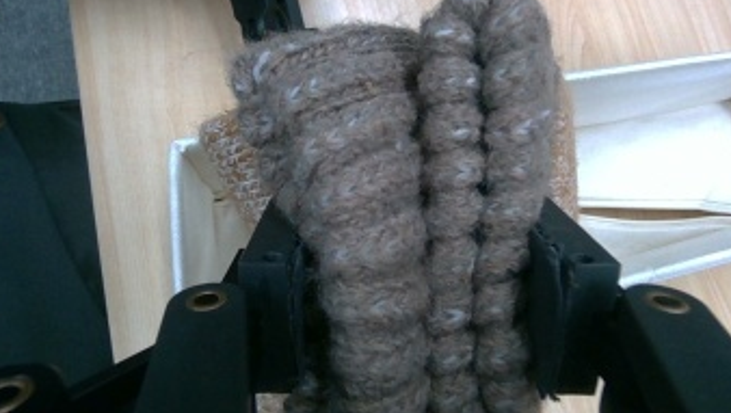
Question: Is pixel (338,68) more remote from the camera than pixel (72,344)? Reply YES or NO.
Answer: NO.

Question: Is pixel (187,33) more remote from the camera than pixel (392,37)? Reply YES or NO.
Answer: YES.

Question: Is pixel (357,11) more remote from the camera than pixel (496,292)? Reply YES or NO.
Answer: YES.

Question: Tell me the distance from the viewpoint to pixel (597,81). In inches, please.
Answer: 9.6 inches.

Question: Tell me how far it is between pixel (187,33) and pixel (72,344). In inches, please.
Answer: 8.8 inches.

